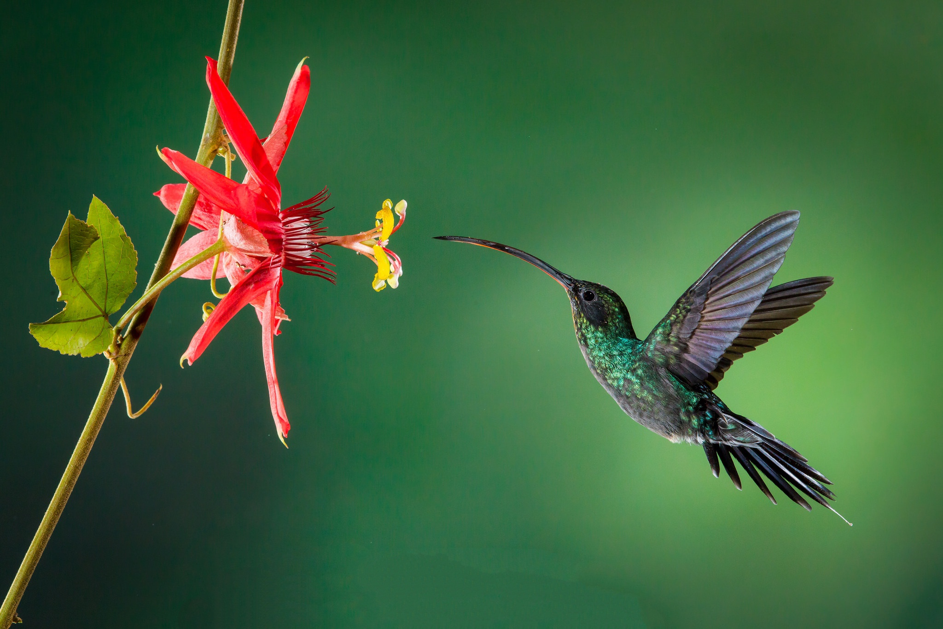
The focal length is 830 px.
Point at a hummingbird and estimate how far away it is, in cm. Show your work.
Position in the image: (701, 355)
Edges: (436, 237), (849, 522)
Span in the image = √((849 − 436)² + (522 − 237)²) = 502 px
Physical span ≈ 13.8 cm
Depth = focal length × physical span ÷ span in the image = 830 × 13.8 ÷ 502 = 22.8 cm
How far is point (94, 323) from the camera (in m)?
0.144
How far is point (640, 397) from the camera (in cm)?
22.8
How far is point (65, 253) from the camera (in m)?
0.140
